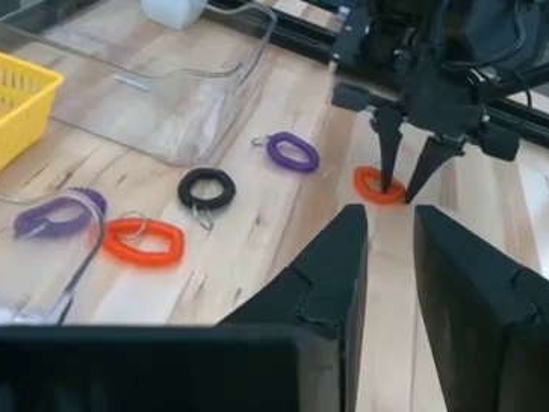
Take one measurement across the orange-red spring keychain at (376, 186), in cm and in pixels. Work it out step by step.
Actual span: about 5.7 cm
Edge pixels: (355, 176), (403, 200)
Apparent span = sqrt((403 - 355)^2 + (200 - 176)^2) = 54 px
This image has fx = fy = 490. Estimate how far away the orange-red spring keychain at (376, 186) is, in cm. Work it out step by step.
Depth = focal length * actual span / apparent span = 490 * 5.7 / 54 = 51.7 cm
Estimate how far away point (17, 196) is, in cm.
37.3
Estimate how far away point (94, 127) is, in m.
0.46
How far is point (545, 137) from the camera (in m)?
0.72
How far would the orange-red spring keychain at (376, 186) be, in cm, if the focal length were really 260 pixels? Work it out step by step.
Depth = focal length * actual span / apparent span = 260 * 5.7 / 54 = 27.4 cm
